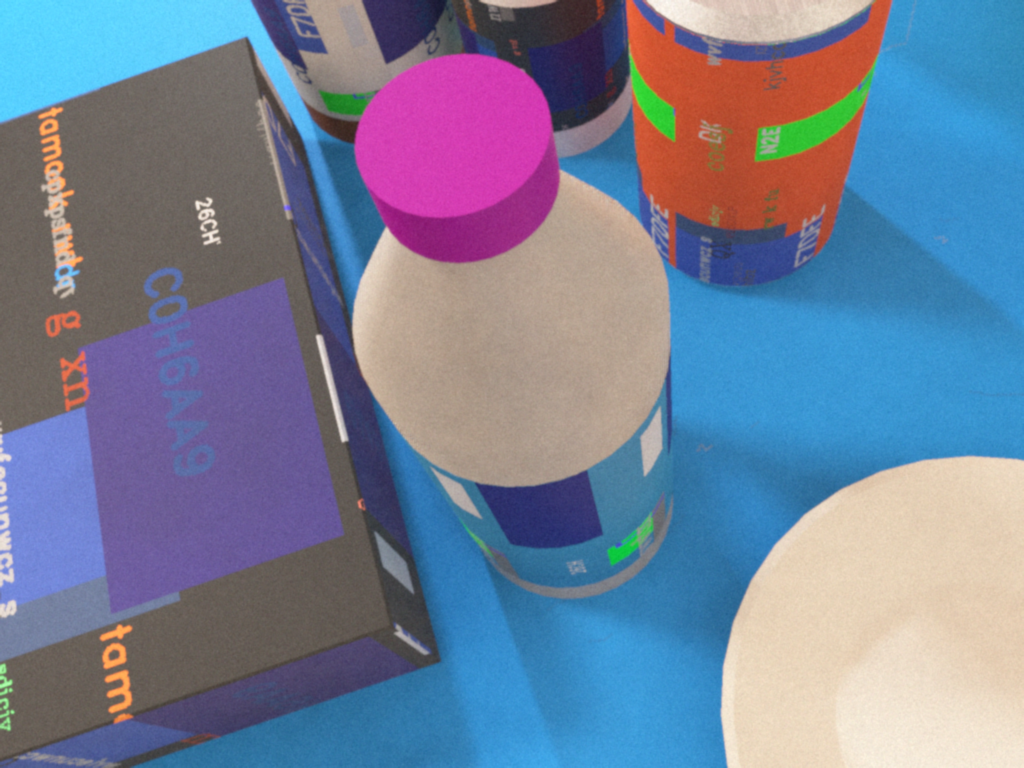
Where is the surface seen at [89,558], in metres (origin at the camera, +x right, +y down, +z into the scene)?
(-0.113, 0.047, 0.270)

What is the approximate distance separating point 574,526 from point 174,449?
0.386ft

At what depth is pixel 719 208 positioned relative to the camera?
29.3 centimetres

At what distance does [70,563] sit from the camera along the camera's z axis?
27.1 cm

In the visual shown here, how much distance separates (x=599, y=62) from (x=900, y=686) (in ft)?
0.692

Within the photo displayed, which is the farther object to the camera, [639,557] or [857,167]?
[857,167]

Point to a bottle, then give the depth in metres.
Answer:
(515, 329), 0.172 metres

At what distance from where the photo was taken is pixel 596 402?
0.186 m

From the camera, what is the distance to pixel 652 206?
31.9 cm

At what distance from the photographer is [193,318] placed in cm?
29.6

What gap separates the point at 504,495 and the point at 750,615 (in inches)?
3.84

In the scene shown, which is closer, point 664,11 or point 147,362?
point 664,11

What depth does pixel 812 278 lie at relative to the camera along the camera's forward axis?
33.4 cm

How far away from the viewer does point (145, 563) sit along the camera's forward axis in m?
0.267

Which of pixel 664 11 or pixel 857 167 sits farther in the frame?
pixel 857 167

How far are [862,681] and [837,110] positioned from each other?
153 millimetres

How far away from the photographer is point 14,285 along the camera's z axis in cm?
31.1

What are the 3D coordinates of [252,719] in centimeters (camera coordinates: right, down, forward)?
(-7.5, 9.7, 29.4)
